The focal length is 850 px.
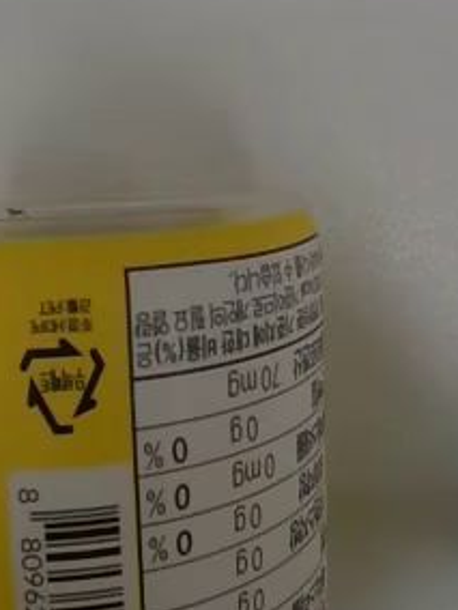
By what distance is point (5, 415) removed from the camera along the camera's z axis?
0.242ft

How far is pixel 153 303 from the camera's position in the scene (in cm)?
7.5

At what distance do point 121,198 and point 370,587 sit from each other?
2.97 inches

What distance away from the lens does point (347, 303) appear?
135mm

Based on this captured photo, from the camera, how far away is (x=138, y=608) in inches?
3.11

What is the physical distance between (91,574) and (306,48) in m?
0.087

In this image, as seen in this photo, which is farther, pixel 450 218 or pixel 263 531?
pixel 450 218

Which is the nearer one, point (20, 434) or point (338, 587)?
point (20, 434)

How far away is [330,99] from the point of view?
131mm

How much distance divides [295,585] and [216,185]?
6.4 centimetres

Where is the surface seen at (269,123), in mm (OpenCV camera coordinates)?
(6, -28, 131)

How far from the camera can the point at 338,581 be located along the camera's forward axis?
0.141 metres

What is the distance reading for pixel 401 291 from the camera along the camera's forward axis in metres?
0.134

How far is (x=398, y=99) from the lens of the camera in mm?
131

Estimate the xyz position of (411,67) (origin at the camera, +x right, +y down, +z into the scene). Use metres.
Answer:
(0.028, -0.037, 0.130)

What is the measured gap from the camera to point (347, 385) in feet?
0.447

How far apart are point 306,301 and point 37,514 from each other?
35mm

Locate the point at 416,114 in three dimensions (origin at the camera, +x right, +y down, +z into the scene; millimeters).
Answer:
(29, -29, 131)

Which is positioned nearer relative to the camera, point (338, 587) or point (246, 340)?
point (246, 340)
